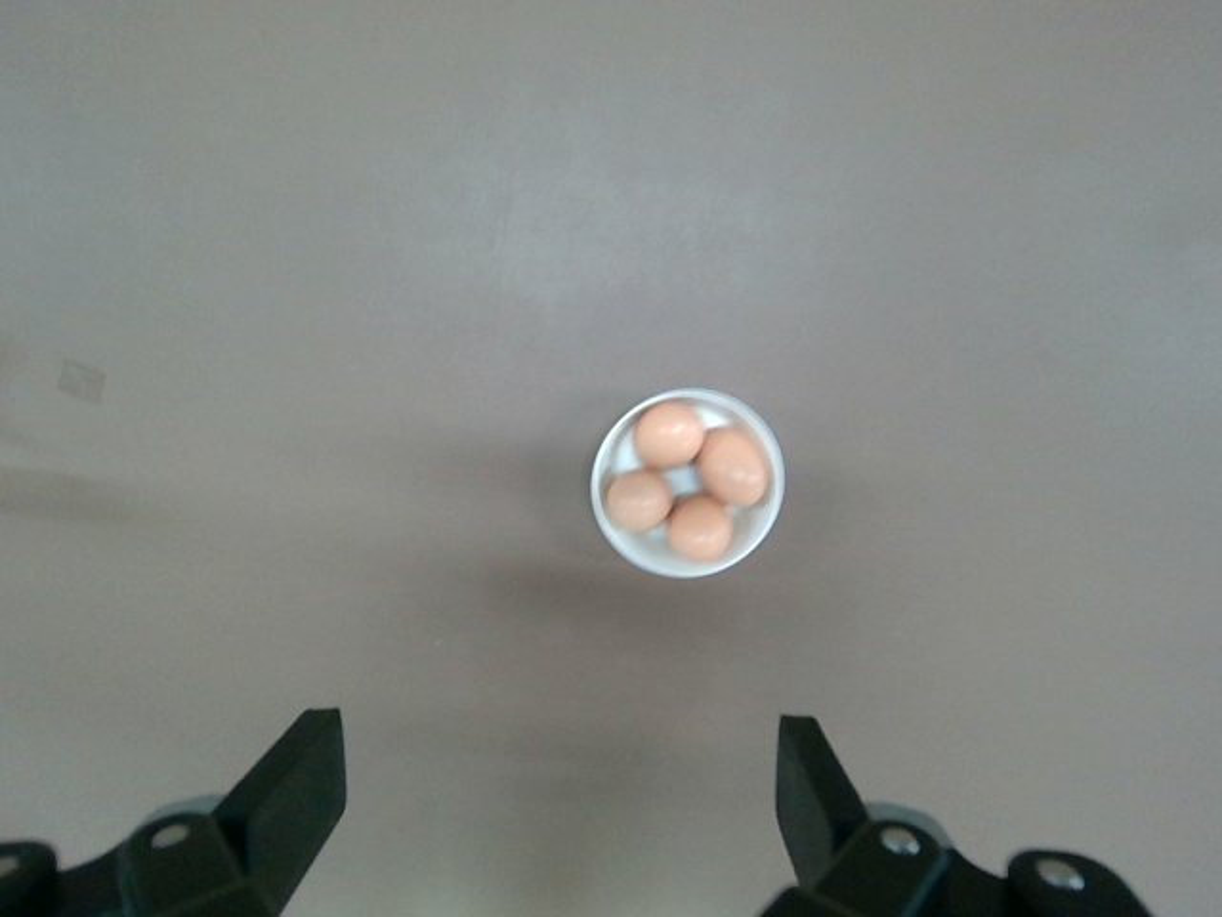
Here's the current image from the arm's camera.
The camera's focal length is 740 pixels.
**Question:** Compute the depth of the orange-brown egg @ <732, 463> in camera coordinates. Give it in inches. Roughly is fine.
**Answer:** 18 in

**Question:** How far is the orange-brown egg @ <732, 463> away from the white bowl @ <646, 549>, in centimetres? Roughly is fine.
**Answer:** 8 cm

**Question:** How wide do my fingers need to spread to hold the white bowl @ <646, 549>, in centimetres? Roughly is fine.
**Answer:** 12 cm

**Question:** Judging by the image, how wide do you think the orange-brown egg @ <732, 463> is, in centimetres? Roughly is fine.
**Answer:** 4 cm

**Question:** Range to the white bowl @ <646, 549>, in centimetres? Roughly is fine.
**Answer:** 48 cm

